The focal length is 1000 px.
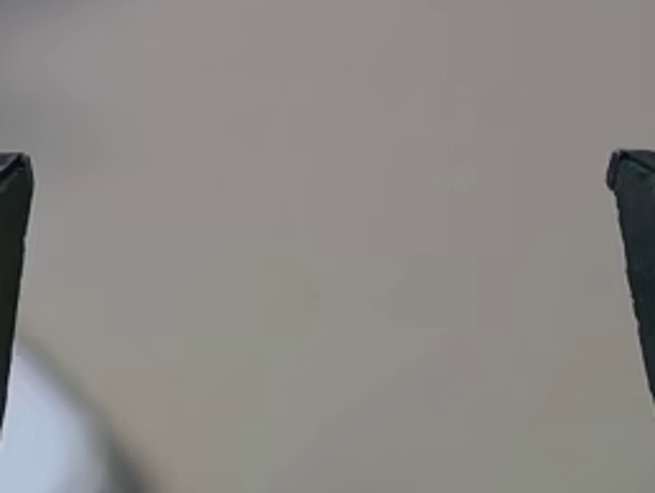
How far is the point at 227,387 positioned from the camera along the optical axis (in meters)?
0.230

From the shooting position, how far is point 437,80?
0.952 ft

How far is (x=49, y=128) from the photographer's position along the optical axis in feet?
0.945

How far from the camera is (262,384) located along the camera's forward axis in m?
0.230

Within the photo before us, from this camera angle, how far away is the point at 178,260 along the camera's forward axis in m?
0.254

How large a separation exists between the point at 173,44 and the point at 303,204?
81mm

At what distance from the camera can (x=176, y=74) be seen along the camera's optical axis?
0.300m

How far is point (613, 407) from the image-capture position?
22.1 cm

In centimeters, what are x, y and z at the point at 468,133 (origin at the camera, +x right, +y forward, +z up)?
(3.8, 27.6, 3.1)

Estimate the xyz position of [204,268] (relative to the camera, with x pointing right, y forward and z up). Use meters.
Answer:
(-0.031, 0.253, -0.005)

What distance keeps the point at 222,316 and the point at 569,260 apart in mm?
85

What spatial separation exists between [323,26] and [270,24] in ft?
0.056

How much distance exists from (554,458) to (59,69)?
7.36 inches

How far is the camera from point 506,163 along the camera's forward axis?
0.880 ft

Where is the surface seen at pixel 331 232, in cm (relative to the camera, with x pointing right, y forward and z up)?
(0.1, 25.9, 0.4)

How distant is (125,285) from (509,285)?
9.3cm

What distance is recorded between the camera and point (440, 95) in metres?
0.286
